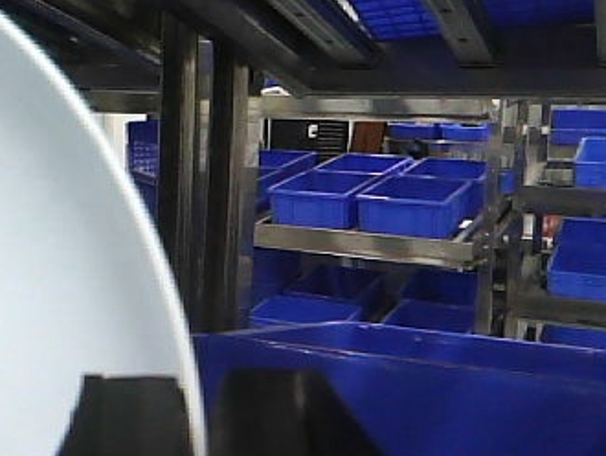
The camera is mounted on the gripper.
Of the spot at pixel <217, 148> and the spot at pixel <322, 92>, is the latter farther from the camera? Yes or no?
yes

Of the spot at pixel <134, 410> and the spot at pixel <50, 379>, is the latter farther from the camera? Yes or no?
yes

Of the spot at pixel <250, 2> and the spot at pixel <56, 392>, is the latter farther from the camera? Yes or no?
no

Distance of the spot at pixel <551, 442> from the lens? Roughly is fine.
0.69 meters

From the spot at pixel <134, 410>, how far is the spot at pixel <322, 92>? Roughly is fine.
1.01 meters

